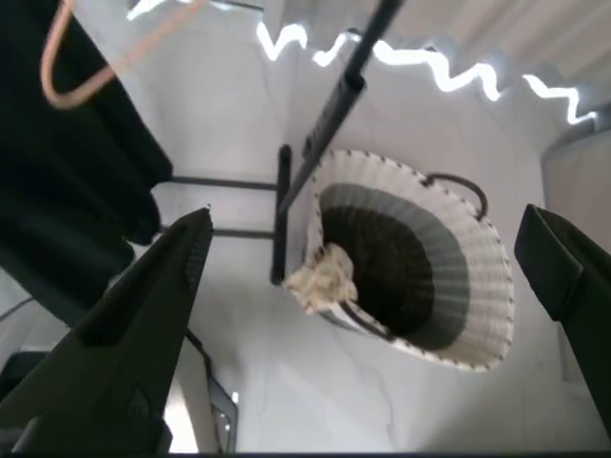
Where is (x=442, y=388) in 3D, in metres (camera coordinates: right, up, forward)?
(0.406, -0.474, 1.195)

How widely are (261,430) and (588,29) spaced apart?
145.5 cm

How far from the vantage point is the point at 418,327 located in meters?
1.060

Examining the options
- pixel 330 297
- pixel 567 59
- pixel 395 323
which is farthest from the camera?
pixel 567 59

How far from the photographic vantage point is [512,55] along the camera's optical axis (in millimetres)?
1270

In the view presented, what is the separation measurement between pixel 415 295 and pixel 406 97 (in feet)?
2.153

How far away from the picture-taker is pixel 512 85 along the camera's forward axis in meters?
1.420

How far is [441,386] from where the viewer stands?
47.09 inches

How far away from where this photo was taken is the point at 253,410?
3.595 feet

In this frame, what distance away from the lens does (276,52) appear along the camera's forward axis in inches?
50.38

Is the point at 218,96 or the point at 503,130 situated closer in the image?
the point at 218,96

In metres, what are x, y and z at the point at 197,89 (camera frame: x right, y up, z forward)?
(-0.308, 0.403, 1.216)

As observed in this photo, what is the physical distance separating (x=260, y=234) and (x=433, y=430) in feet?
2.482

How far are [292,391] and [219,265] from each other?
1.292 feet

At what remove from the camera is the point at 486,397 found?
1.214 meters

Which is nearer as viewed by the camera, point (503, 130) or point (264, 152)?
point (264, 152)

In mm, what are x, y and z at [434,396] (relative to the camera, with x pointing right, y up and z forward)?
(381, -493, 1187)

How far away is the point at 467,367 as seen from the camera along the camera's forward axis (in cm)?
76.5

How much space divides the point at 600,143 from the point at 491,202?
1.237ft

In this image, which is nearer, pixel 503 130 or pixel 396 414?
pixel 396 414

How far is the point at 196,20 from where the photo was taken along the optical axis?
4.099ft

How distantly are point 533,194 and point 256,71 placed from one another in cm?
101.1

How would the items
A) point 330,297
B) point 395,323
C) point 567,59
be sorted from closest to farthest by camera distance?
point 330,297
point 395,323
point 567,59
